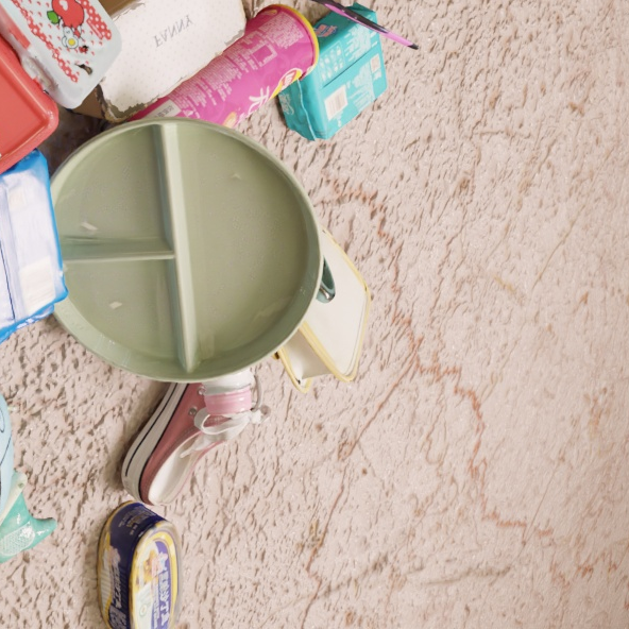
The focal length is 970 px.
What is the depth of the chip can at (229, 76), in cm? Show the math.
Edge pixels: (135, 120), (278, 4)
Actual size across the line of sight ≈ 15.7 cm
Apparent size = √((278 - 135)² + (120 - 4)²) = 184 px
Depth = focal length × actual size / apparent size = 970 × 15.7 / 184 = 82.8 cm
